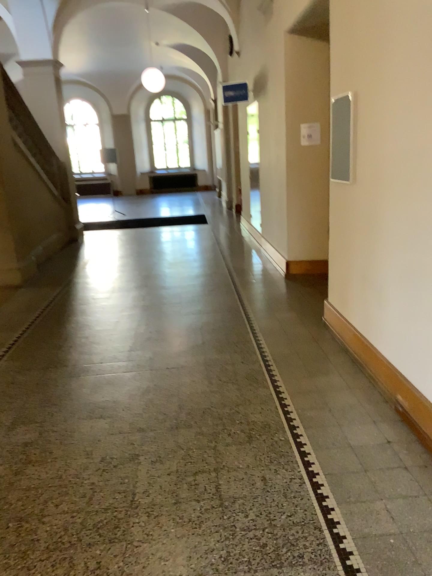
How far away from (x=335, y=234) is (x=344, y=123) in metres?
0.80

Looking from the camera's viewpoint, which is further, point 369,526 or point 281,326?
point 281,326

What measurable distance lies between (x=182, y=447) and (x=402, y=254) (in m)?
1.58

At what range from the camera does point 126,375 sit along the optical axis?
3.44 meters

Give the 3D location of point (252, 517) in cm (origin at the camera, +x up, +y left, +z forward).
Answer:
(-100, -16, 202)

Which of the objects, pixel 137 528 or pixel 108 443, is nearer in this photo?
pixel 137 528

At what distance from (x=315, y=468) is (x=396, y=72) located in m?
2.06

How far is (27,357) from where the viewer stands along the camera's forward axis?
3.85m

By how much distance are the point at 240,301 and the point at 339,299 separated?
54.8 inches

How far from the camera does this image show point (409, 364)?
2.59 m

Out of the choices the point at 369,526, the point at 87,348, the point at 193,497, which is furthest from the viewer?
the point at 87,348

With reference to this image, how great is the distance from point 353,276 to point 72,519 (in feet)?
7.86

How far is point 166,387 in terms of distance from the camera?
10.6ft

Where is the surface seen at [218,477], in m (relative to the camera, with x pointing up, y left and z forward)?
(-0.94, -0.02, 2.30)

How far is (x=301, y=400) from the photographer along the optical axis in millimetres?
2959

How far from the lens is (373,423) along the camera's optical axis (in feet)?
8.72

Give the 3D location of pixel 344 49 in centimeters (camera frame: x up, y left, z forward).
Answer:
(162, -90, 333)

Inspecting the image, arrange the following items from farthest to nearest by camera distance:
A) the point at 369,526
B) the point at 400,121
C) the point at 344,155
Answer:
1. the point at 344,155
2. the point at 400,121
3. the point at 369,526

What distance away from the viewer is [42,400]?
3.14 metres

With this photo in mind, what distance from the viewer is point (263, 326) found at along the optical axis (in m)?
4.22

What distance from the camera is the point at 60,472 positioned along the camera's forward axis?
240 centimetres

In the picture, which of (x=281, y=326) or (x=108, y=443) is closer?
(x=108, y=443)

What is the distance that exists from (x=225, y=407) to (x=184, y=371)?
0.61 meters
